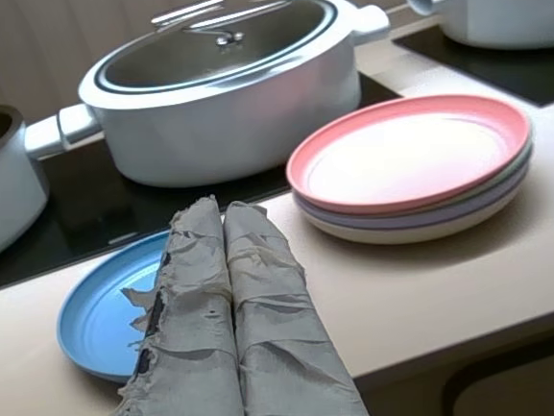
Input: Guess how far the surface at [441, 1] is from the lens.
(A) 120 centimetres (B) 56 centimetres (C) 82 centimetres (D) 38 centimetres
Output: (C)
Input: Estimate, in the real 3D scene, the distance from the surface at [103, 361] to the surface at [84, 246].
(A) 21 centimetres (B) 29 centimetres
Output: (A)
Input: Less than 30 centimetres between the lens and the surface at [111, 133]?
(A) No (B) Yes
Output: (A)
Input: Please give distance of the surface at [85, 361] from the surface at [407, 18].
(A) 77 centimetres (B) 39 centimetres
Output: (A)
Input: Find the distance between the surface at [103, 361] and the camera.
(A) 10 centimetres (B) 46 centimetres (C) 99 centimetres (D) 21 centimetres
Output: (B)
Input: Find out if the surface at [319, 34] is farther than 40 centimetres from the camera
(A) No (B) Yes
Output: (B)
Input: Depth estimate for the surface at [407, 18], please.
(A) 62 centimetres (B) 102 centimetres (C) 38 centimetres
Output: (B)
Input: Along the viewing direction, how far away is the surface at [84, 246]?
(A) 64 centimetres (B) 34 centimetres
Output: (A)
